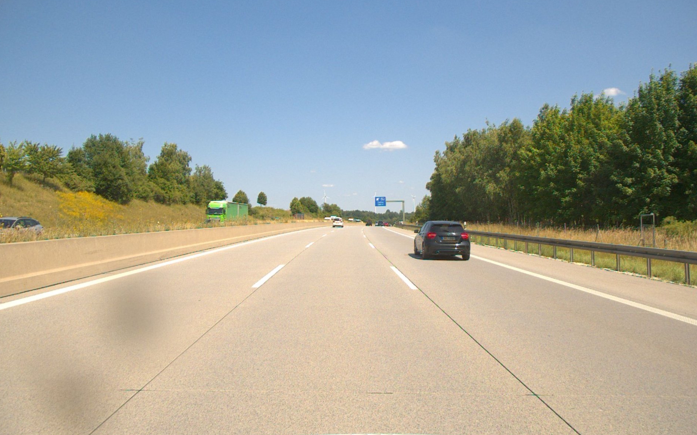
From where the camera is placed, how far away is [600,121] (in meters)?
48.7

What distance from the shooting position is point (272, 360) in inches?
249

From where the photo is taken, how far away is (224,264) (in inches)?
733

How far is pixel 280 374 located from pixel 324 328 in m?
2.38

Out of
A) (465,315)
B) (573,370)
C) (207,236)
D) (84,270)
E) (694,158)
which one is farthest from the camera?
(694,158)

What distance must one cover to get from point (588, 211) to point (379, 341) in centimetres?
4366

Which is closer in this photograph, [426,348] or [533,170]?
[426,348]

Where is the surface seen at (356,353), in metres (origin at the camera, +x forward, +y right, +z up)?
(6.77, 0.10, -1.47)

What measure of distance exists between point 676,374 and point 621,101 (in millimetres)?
51166

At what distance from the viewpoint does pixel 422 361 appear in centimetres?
643

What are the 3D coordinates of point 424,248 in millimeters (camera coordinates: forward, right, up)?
(23091, 2950, -1152)

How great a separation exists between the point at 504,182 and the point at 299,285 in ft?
201

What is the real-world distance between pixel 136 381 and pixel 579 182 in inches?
1853

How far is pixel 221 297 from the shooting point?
11.2m

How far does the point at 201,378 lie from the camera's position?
5.64 metres

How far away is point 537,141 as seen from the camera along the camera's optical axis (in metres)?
58.5

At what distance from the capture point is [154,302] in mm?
10450

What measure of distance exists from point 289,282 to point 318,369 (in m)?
7.97

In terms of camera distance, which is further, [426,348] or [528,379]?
[426,348]

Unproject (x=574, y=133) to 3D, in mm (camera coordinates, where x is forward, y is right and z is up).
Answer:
(48851, 18547, 6592)

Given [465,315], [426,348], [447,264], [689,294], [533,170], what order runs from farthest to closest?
[533,170] > [447,264] > [689,294] > [465,315] > [426,348]

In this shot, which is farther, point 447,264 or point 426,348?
point 447,264

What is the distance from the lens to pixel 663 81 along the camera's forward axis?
4151 centimetres
